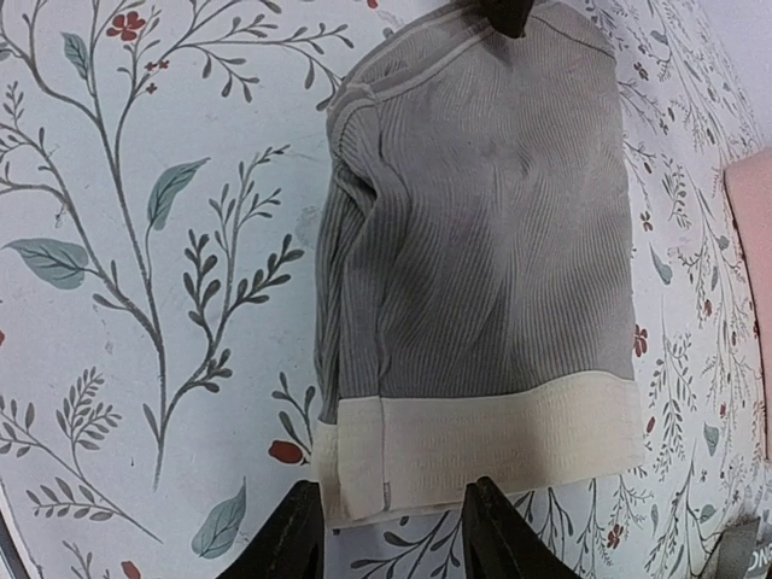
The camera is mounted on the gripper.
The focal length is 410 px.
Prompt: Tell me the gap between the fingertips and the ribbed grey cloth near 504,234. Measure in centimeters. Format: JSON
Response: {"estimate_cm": 9.3}

